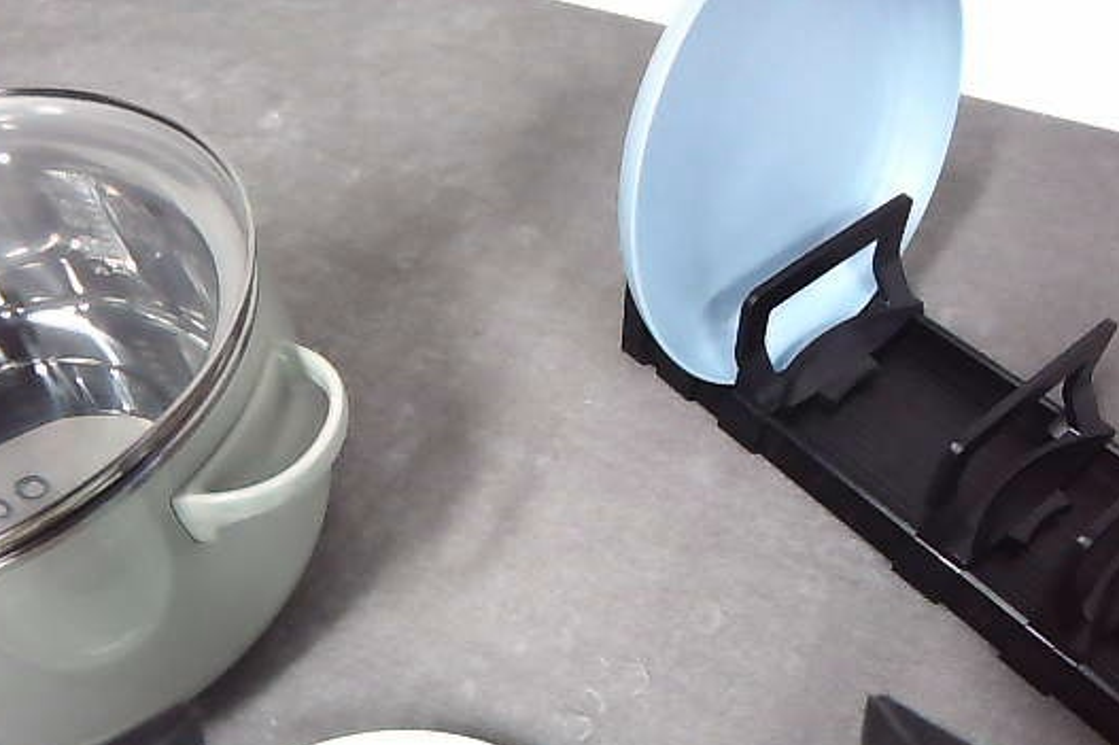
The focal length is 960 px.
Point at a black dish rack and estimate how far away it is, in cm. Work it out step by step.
Pixel: (1005, 504)
Edges: (898, 570), (1103, 321)
Span in the image = sqrt((1103 - 898)^2 + (570 - 321)^2) = 323 px
Physical span ≈ 12.9 cm
Depth = focal length * physical span / span in the image = 960 * 12.9 / 323 = 38.3 cm
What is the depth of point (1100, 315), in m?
0.50
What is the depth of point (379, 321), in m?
0.51
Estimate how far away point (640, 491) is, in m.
0.45
